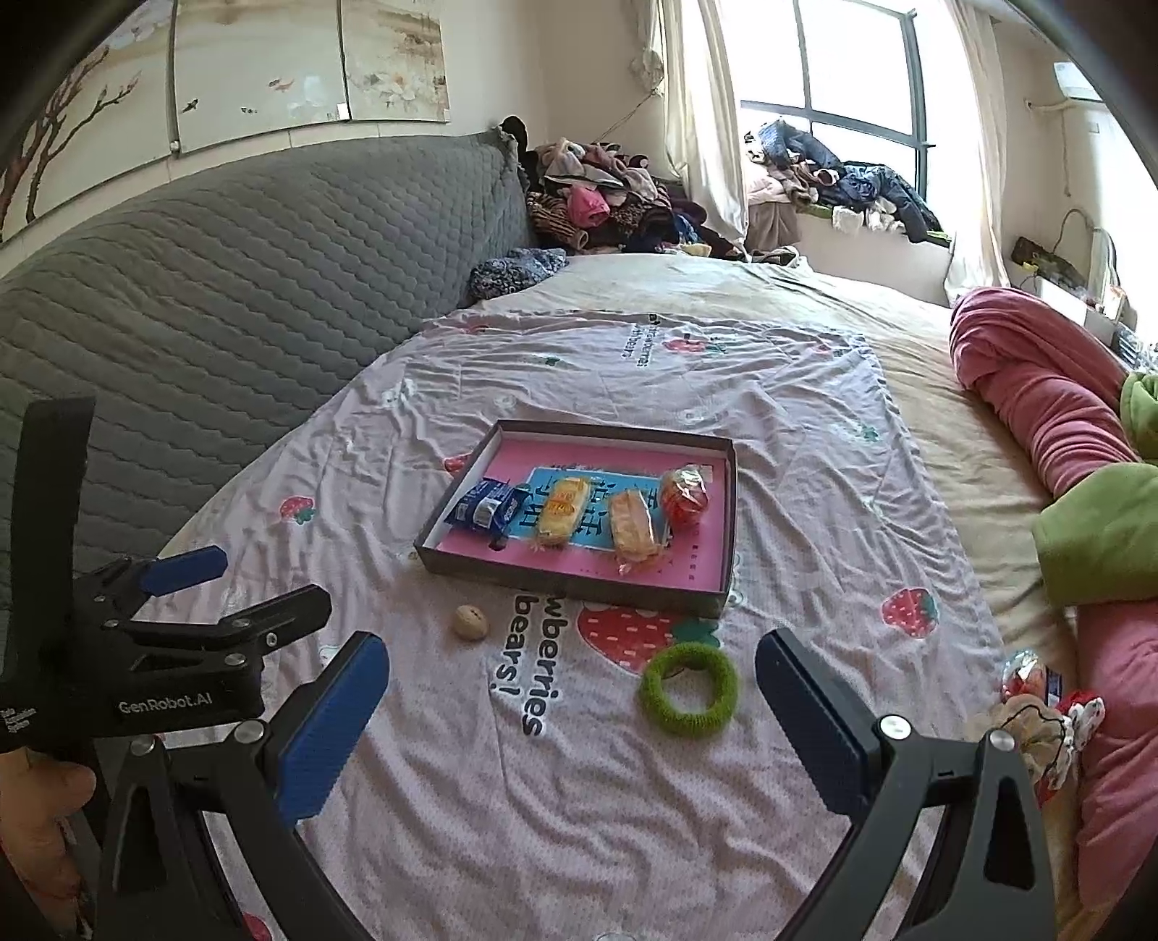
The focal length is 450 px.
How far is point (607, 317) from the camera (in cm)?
90.2
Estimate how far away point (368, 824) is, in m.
0.240
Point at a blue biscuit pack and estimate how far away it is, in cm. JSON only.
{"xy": [488, 507], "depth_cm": 46.4}
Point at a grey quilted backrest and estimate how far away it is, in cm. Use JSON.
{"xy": [295, 233], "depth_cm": 67.0}
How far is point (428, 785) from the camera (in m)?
0.271
